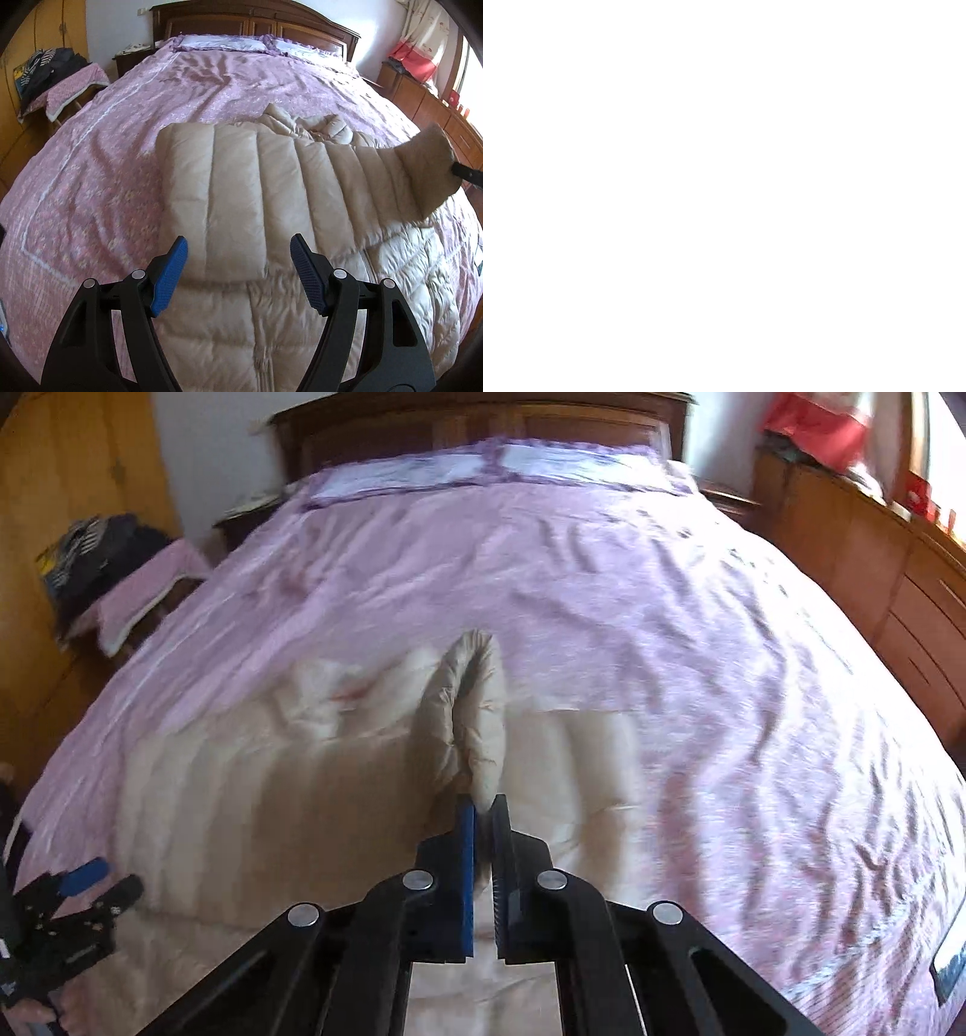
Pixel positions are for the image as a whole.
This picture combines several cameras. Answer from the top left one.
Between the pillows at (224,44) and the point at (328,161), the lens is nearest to the point at (328,161).
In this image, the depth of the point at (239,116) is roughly 33.8 cm.
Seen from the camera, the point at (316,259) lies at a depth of 8.3 cm.
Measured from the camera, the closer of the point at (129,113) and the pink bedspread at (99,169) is the pink bedspread at (99,169).
